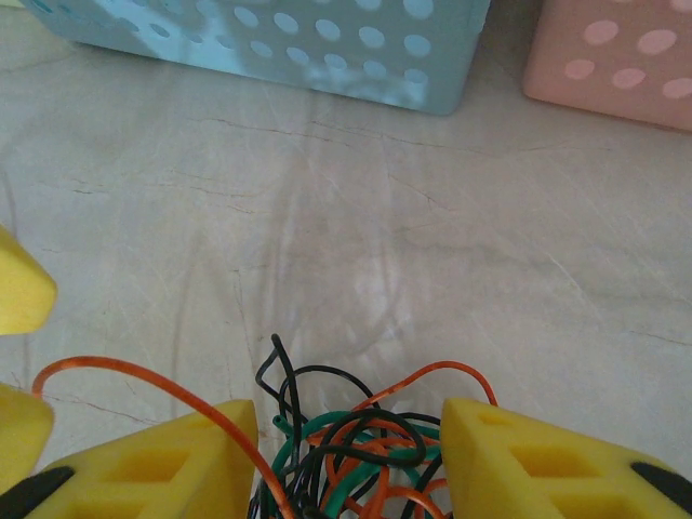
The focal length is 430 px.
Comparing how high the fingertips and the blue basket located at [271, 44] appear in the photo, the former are lower.
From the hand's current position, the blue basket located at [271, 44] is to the left.
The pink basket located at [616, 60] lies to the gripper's right.
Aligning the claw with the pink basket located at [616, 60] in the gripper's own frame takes 8.1 cm right and 7.1 cm up.
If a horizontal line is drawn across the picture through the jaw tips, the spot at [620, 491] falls below it.
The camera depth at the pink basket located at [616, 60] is 12.6 cm.
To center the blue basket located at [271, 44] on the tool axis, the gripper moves 2.7 cm left and 7.5 cm up.
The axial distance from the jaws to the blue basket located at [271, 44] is 10.2 cm.
